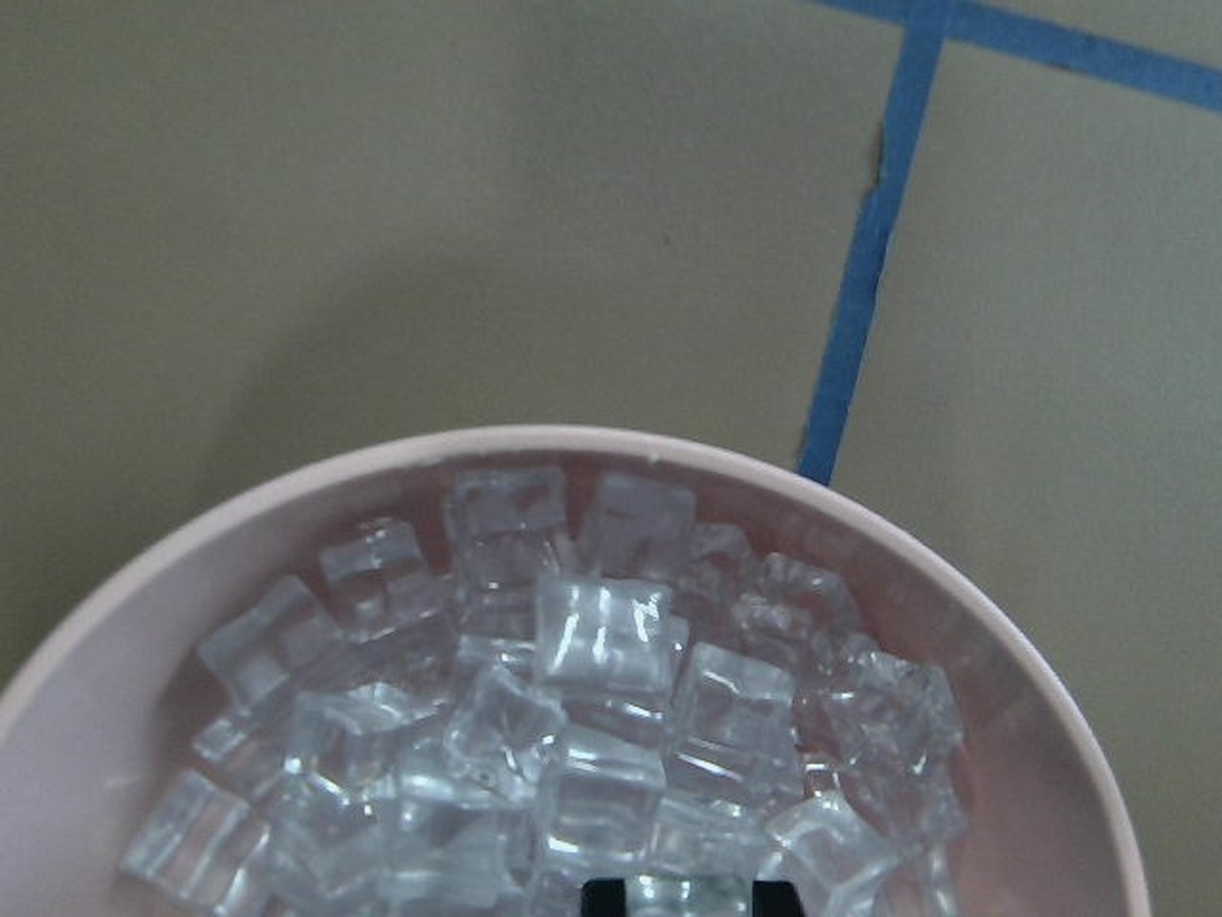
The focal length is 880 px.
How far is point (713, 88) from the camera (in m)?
0.220
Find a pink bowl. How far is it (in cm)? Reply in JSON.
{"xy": [104, 711], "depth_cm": 15.6}
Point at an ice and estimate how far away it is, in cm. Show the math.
Pixel: (201, 845)
Opposite edges: (150, 815), (264, 885)
Size in the image = sqrt((264 - 150)^2 + (885 - 815)^2) = 134 px
Physical size ≈ 2.8 cm
Distance = focal length * physical size / size in the image = 880 * 2.8 / 134 = 18.4 cm
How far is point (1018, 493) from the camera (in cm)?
23.7
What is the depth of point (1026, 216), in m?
0.228
